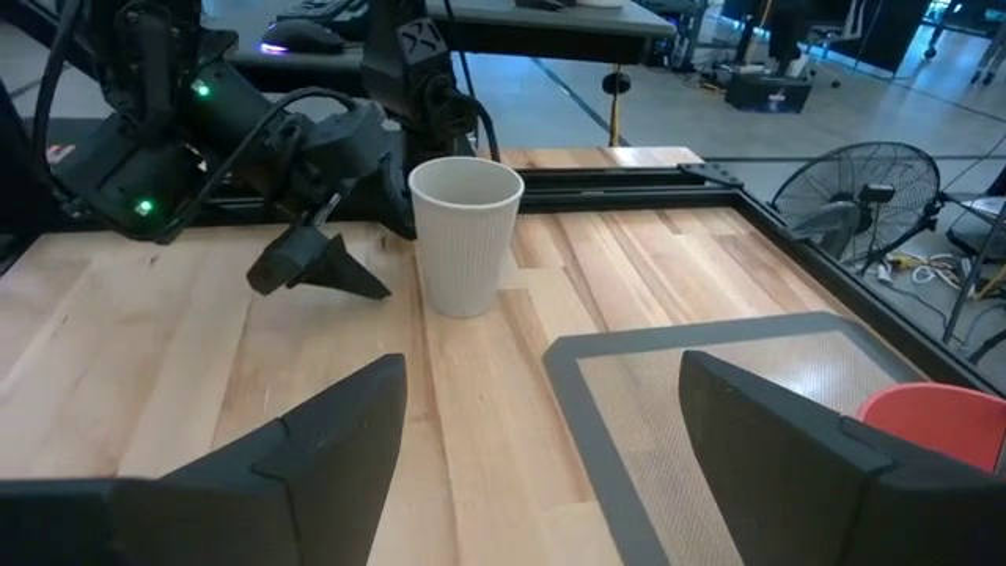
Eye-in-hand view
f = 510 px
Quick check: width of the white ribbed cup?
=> 73 mm
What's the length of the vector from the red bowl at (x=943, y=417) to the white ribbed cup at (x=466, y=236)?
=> 308 mm
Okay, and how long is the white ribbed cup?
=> 127 mm
